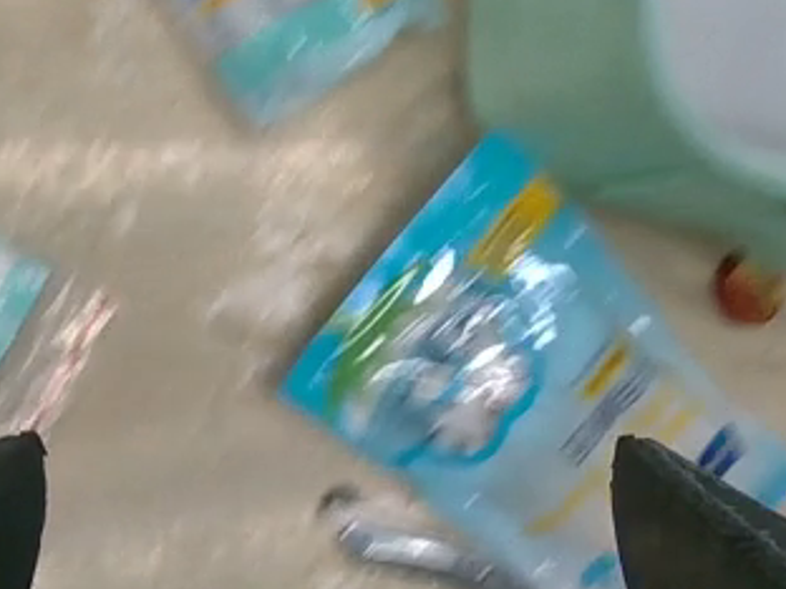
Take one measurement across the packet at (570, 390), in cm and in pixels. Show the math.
True span ≈ 9.0 cm
Edge pixels: (453, 525), (649, 299)
Span in pixels = sqrt((649 - 453)^2 + (525 - 299)^2) = 299 px
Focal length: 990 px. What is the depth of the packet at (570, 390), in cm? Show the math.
Distance = focal length * true span / span in pixels = 990 * 9.0 / 299 = 29.8 cm
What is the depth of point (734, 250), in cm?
33.0
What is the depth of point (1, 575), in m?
0.130
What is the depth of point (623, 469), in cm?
14.2
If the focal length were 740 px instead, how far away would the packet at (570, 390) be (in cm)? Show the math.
Distance = focal length * true span / span in pixels = 740 * 9.0 / 299 = 22.3 cm
